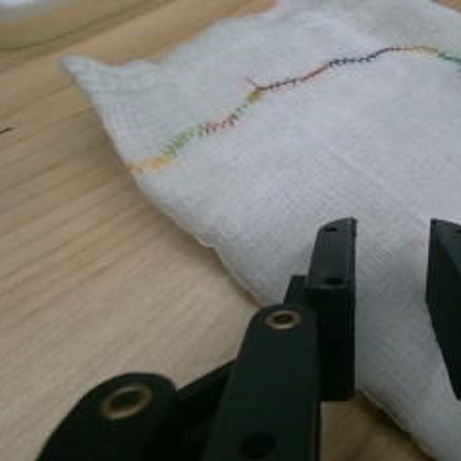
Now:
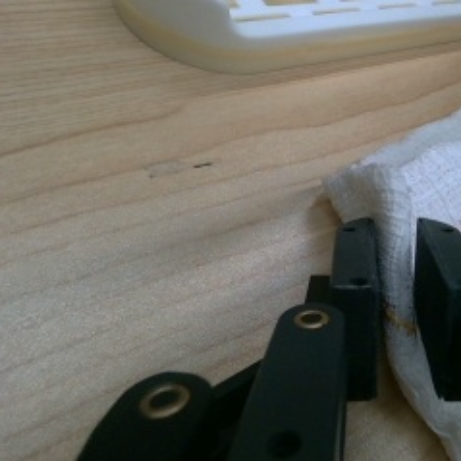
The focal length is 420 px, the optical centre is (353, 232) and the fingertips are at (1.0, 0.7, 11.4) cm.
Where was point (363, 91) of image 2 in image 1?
[168, 25]
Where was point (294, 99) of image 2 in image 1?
[94, 51]
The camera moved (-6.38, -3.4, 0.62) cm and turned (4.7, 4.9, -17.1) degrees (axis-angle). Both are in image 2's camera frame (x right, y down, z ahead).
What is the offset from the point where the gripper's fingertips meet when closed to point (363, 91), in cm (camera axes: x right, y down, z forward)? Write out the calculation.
Match in image 1: (168, 25)
Lens distortion: small
Corrected for the turn = (168, 25) rotated by (-4.7, -4.9, 17.1) degrees = (198, 10)
Shift in x = 198 - 363 = -165 px
Pixels from centre = 198 - 353 = -155 px
Depth = (focal length × move right - pixels from centre × move ahead) / shift = (420 × (-6.38) - (-155) × 0.62) / (-165) = (-2679.6 - (-96.1)) / (-165) = -2583.5 / (-165) = 15.7 cm
Right of the camera = (x - centre x) × depth / focal length = (363 - 353) × 15.7 / 420 = 0.4 cm
Down from the camera = (y - centre y) × depth / focal length = (91 - 232) × 15.7 / 420 = -5.3 cm
From the fingertips = (right, down, depth) - fingertips = (0.4, -5.3, 15.7) - (1.0, 0.7, 11.4) = (-0.6, -6.0, 4.3) cm
Between the fingers? no
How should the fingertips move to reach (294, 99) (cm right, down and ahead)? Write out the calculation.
Match in image 1: (94, 51)
Lens distortion: small
Corrected for the turn = (94, 51) rotated by (-4.7, -4.9, 17.1) degrees = (116, 9)
Shift in x = 116 - 294 = -178 px
Pixels from centre = 116 - 353 = -237 px
Depth = (focal length × move right - pixels from centre × move ahead) / shift = (420 × (-6.38) - (-237) × 0.62) / (-178) = (-2679.6 - (-146.94)) / (-178) = -2532.66 / (-178) = 14.2 cm
Right of the camera = (x - centre x) × depth / focal length = (294 - 353) × 14.2 / 420 = -2.0 cm
Down from the camera = (y - centre y) × depth / focal length = (99 - 232) × 14.2 / 420 = -4.5 cm
From the fingertips = (right, down, depth) - fingertips = (-2.0, -4.5, 14.2) - (1.0, 0.7, 11.4) = (-3.0, -5.2, 2.8) cm
Between the fingers? no
